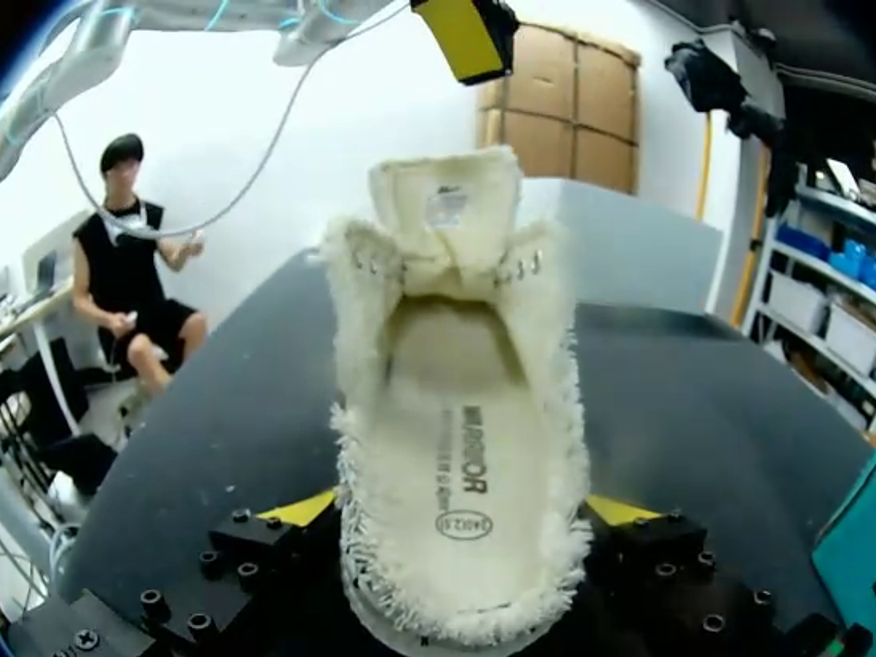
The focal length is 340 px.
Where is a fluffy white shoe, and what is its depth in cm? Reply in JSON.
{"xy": [366, 416], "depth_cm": 11.0}
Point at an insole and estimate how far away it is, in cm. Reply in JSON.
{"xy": [464, 456], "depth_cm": 12.3}
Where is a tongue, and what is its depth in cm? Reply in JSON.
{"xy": [443, 200], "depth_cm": 15.5}
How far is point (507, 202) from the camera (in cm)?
14.7
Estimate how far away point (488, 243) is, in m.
0.15
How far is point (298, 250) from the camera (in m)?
1.35
